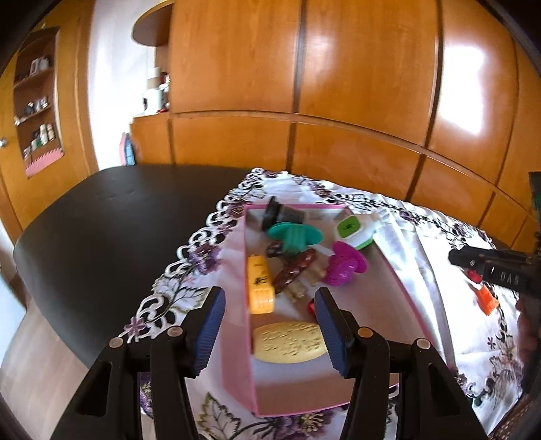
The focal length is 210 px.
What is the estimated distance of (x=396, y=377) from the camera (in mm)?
148

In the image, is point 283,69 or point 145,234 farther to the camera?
point 283,69

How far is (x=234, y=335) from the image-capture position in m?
0.197

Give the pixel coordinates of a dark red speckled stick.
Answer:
[292, 276]

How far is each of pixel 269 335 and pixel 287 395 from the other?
62 millimetres

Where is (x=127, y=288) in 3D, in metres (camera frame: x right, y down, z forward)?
(-0.194, 0.071, 0.231)

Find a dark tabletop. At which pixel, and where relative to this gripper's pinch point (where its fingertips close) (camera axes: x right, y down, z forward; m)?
(112, 230), offset (-0.311, -0.047, 0.197)

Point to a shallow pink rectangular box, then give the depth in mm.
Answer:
(248, 298), 206 mm

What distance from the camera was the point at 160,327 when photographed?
0.194 metres

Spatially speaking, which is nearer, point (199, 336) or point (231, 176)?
point (199, 336)

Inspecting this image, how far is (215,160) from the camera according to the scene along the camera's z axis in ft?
1.972

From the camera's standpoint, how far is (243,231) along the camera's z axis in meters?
0.289

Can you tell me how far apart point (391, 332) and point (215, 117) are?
2.068 feet

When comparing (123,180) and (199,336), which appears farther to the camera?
(123,180)

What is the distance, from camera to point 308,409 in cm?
13.5

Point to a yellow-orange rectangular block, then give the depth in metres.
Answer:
[259,283], 0.214 metres

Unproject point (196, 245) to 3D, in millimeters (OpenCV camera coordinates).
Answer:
(-111, 13, 306)

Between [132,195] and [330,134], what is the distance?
53.7cm

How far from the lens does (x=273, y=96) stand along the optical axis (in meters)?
0.455

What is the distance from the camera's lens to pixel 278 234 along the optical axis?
0.300m

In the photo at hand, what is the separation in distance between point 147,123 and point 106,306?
2.159ft
